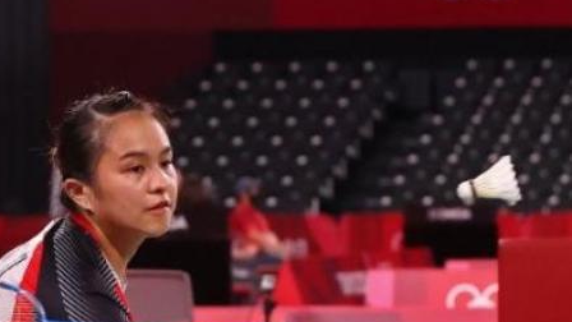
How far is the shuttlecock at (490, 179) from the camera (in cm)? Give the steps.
Endpoints: (456, 188), (520, 188)
Real span ≈ 13.0 cm
Span in pixels = 520 - 456 = 64 px
Focal length ≈ 3420 px
Distance from the camera = focal length × real span / span in pixels = 3420 × 13.0 / 64 = 694.7 cm
